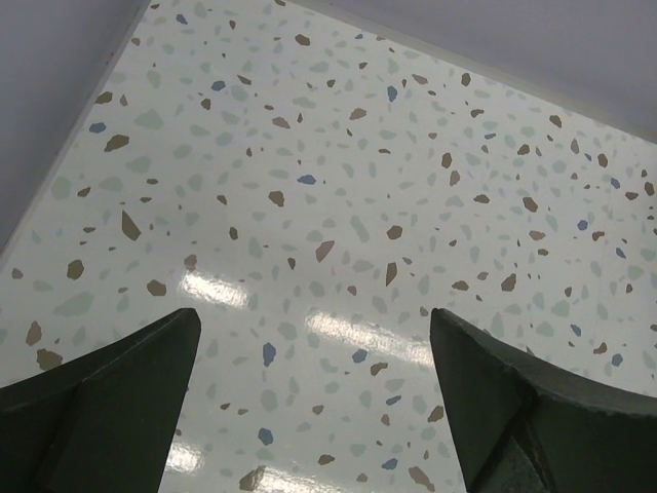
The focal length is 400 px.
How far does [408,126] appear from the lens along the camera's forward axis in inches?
18.45

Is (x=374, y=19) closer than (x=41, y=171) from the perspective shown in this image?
No

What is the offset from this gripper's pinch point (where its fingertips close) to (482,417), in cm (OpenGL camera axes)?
(4.4, -1.7, 5.1)

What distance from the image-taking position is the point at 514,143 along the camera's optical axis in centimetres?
48.9

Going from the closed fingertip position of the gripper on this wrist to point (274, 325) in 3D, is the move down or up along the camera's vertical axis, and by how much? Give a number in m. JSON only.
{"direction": "down", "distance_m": 0.049}

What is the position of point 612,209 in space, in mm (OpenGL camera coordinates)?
(344, 51, -491)

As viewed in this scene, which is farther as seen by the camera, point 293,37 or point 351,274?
point 293,37

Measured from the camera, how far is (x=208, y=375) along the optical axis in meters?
0.37

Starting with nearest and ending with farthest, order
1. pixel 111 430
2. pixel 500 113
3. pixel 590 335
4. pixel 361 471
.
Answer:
pixel 111 430, pixel 361 471, pixel 590 335, pixel 500 113

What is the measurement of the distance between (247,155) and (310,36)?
175mm

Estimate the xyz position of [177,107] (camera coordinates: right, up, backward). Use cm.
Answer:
(-16.9, 15.3, -42.6)

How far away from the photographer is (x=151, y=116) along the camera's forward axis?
0.42 m

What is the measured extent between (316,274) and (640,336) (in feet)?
1.25

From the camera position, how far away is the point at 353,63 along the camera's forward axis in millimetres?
477

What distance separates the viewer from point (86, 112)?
1.340ft

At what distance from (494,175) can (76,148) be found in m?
0.46

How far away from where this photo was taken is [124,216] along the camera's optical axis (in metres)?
0.39

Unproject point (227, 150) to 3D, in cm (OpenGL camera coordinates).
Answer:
(-11.4, 10.5, -42.4)

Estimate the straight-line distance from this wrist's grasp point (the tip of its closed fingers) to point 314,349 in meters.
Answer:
0.25

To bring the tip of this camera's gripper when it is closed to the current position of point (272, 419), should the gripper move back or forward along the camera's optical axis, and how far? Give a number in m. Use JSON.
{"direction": "forward", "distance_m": 0.221}

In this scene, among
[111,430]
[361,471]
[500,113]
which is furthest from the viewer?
[500,113]

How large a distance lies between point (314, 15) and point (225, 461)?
49.7cm

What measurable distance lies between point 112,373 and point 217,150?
0.37m

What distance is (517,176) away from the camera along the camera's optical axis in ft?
1.57

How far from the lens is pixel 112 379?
0.09 meters

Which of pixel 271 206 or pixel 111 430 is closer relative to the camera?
pixel 111 430

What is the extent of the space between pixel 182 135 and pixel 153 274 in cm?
15.0
